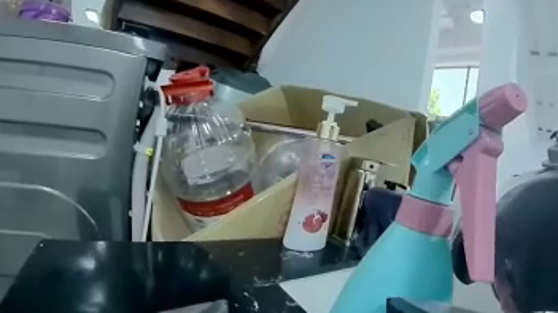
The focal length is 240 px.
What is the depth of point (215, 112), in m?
0.500
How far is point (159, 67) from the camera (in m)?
0.355
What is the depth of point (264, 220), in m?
0.389
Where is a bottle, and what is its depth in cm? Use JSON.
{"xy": [323, 154], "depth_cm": 36.6}
